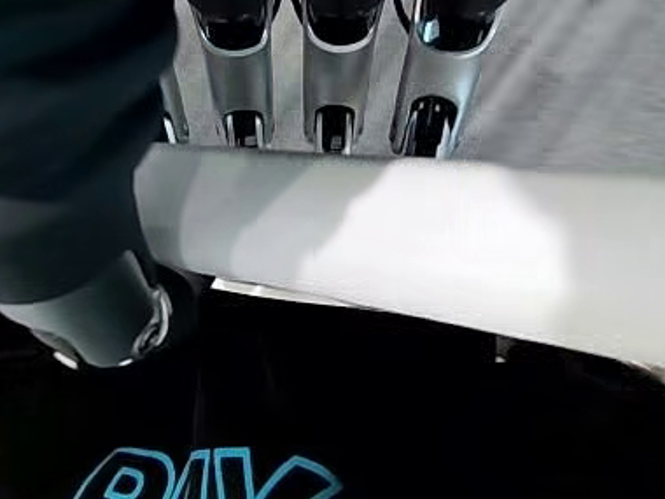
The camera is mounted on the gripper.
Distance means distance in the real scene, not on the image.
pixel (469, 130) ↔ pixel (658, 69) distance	18.1 cm.
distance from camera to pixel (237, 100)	14.0 cm.
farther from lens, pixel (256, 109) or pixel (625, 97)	Pixel (625, 97).
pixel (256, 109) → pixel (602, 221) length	9.1 cm.
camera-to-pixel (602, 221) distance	8.2 cm.
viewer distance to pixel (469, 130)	64.0 cm.
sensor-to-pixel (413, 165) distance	9.5 cm.
